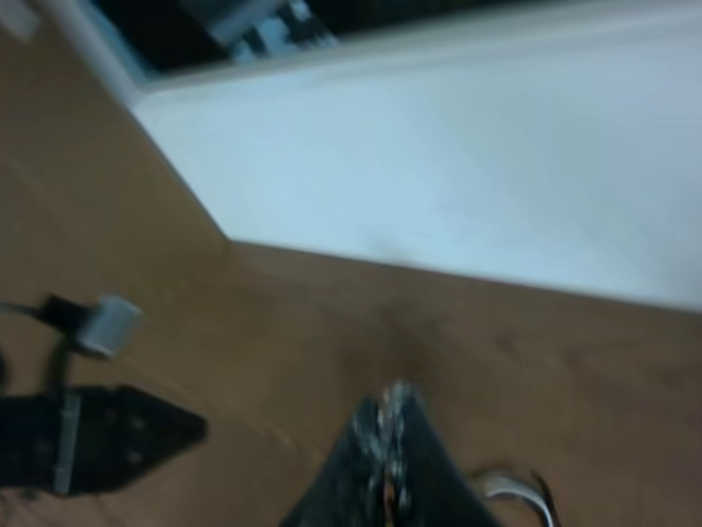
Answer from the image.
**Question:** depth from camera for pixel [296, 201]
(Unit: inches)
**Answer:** 35 inches.

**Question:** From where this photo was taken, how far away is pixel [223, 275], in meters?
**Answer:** Roughly 1.02 meters from the viewpoint.

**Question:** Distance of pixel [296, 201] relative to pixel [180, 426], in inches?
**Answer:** Around 23 inches.

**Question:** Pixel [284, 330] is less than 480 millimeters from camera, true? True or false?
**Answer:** False.

